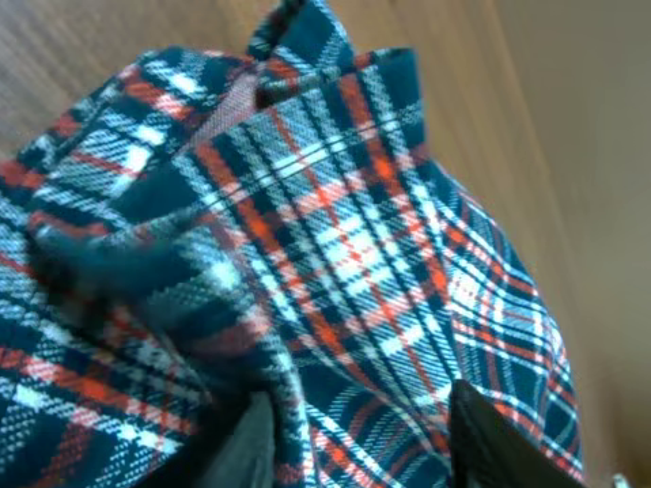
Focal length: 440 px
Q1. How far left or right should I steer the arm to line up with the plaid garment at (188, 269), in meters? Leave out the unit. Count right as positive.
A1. -0.034

